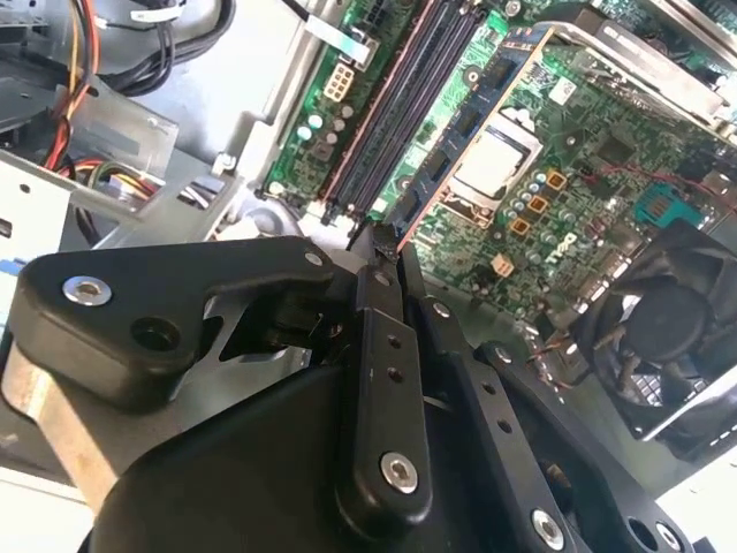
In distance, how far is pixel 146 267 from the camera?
0.080 metres

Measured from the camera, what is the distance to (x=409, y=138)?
27.8 centimetres

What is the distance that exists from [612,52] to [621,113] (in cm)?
9.4

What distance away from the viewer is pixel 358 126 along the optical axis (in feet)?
0.848

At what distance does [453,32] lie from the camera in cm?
25.0

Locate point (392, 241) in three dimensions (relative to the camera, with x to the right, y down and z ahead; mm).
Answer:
(8, -11, 152)

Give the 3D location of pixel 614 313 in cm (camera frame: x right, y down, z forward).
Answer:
(14.8, 2.3, 27.0)

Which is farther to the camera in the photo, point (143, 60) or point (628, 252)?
point (628, 252)

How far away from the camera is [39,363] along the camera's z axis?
0.065 meters

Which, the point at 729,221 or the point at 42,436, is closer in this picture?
the point at 42,436

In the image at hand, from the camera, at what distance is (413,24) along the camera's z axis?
24.8 centimetres

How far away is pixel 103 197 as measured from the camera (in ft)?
0.691

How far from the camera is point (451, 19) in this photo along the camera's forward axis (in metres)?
0.246

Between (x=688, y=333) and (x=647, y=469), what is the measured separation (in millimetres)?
73

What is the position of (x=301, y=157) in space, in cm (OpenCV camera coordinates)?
(-4.2, -7.5, 29.0)

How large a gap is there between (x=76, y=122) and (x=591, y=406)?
0.338m

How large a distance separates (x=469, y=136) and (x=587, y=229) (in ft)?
0.685

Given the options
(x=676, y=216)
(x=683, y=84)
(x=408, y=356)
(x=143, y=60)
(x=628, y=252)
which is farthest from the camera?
(x=628, y=252)

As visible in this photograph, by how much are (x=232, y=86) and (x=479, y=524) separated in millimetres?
284

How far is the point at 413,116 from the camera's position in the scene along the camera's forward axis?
272mm

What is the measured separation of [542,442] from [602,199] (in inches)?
10.09

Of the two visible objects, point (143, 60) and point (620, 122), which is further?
point (620, 122)

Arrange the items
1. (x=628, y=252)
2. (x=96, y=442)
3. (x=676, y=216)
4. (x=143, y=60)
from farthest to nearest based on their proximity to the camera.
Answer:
1. (x=628, y=252)
2. (x=676, y=216)
3. (x=143, y=60)
4. (x=96, y=442)
